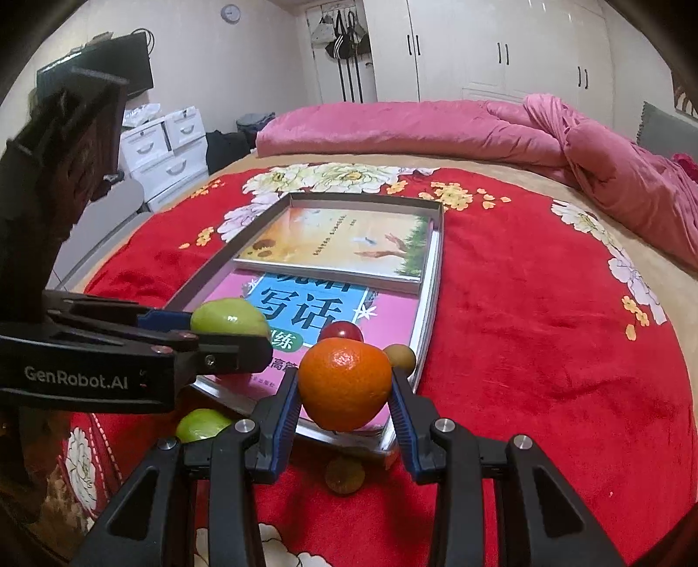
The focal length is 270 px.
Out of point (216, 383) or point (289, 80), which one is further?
point (289, 80)

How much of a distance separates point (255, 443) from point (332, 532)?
0.305 feet

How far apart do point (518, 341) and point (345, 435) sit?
149mm

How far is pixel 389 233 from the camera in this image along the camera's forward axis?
11.74 inches

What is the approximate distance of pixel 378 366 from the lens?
103 millimetres

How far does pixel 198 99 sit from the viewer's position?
134.5cm

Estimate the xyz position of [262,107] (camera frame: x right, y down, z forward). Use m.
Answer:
(-0.812, -1.924, 1.978)

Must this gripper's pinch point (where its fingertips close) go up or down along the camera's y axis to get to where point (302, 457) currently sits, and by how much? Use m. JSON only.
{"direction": "down", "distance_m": 0.058}

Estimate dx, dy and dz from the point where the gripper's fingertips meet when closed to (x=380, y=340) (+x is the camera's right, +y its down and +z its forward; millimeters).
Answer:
(25, -10, 73)

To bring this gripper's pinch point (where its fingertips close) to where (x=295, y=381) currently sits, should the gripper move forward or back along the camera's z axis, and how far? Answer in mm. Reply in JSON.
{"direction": "back", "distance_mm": 21}

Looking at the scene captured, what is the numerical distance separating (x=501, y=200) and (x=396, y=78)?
2.414 meters

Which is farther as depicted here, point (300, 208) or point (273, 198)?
point (273, 198)

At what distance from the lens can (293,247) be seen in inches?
11.35

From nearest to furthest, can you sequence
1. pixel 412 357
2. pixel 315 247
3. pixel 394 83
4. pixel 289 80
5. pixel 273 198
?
pixel 412 357 < pixel 315 247 < pixel 273 198 < pixel 394 83 < pixel 289 80

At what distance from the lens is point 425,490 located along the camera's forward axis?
0.391ft

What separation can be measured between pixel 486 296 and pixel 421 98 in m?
2.560

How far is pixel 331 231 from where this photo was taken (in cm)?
31.1

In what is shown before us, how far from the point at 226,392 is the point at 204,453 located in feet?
0.384

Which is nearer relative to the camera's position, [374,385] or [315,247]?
[374,385]

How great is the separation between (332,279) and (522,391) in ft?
0.629

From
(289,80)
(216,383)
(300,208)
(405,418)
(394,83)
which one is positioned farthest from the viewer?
(289,80)

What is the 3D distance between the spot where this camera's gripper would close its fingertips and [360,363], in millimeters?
32

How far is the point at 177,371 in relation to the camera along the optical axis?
0.223ft

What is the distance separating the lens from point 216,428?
0.131 meters

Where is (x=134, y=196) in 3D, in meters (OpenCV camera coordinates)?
(-1.011, -0.522, 0.898)

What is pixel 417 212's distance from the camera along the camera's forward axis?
1.057ft

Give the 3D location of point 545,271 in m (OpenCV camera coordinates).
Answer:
(0.209, -0.036, 0.223)
